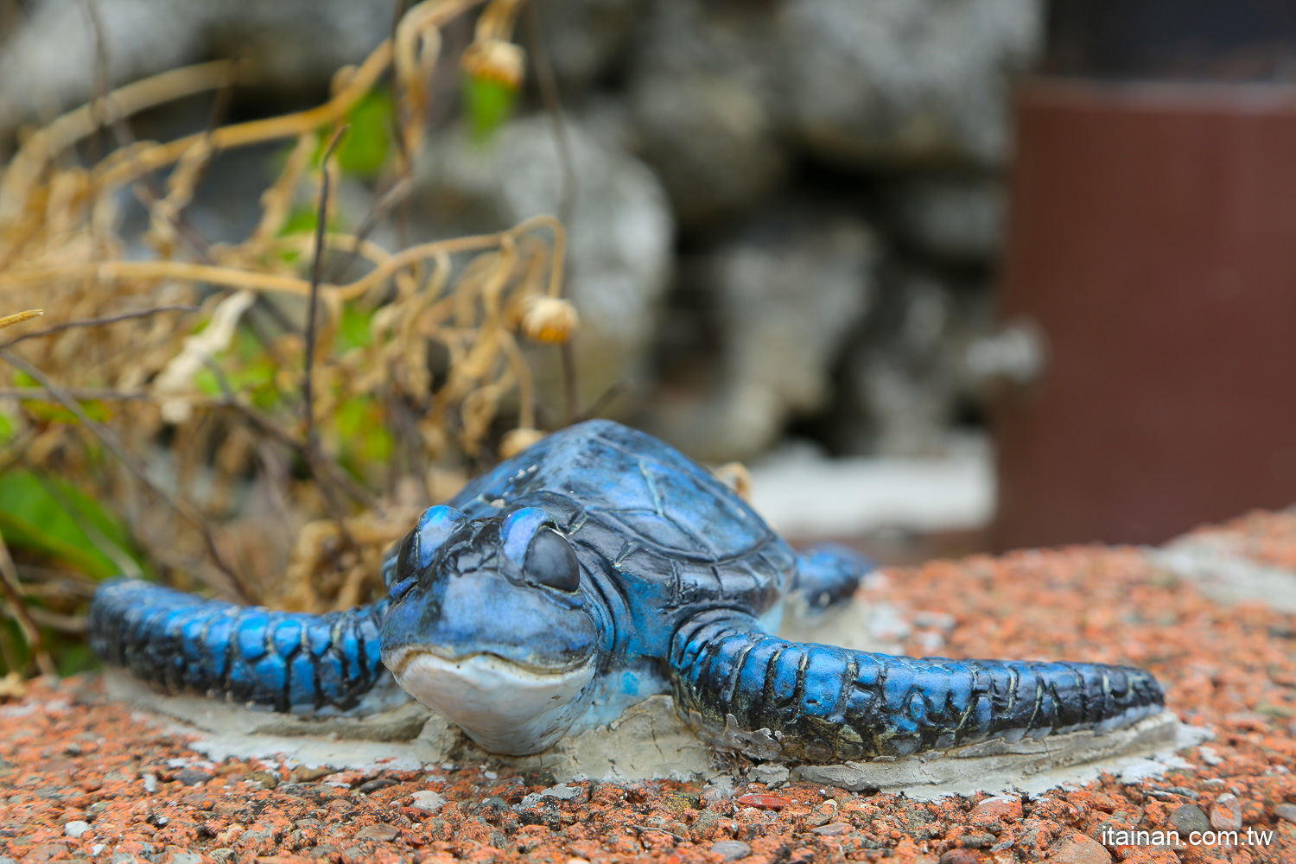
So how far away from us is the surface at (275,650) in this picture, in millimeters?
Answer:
267 millimeters
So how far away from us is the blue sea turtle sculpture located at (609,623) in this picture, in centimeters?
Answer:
24.5 centimeters
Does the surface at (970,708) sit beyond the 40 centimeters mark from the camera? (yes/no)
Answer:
No
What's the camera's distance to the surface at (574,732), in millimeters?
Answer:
250 millimeters
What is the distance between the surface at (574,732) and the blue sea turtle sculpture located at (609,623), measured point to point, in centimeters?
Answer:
2.0 centimeters
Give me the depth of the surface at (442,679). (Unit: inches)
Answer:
8.9 inches
